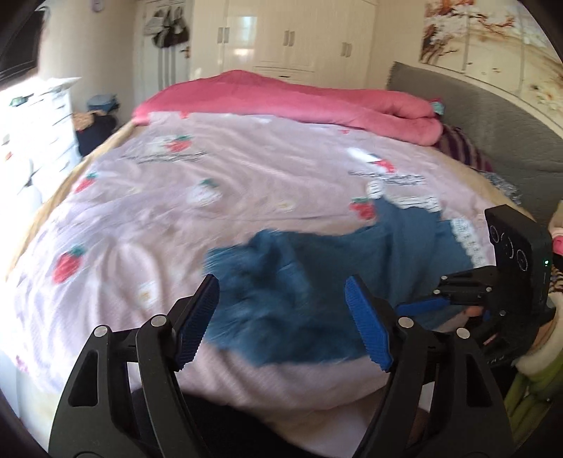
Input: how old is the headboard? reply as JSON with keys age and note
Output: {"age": null, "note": "can't tell the headboard's age from a photo"}
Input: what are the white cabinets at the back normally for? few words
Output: storing clothes and household items
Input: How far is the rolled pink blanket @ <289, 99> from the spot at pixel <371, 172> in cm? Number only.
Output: 46.6
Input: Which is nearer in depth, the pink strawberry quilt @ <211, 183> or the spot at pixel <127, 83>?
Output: pink strawberry quilt @ <211, 183>
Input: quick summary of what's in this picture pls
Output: A bedroom seen from a robot's gripper, with dark blue clothing lying on a strawberry-print bed cover, a bright pink blanket at the far side and white cabinets behind.
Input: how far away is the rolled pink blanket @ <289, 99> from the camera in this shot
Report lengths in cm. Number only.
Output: 75.0
